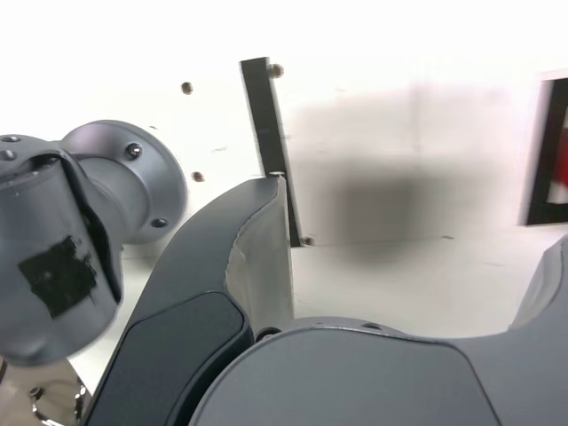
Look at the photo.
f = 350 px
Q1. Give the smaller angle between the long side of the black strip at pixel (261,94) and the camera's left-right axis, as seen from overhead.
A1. Around 79 degrees.

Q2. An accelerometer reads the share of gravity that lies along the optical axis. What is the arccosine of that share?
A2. Around 29 degrees.

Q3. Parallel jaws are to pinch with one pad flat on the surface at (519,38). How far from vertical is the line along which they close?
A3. Around 0 degrees.

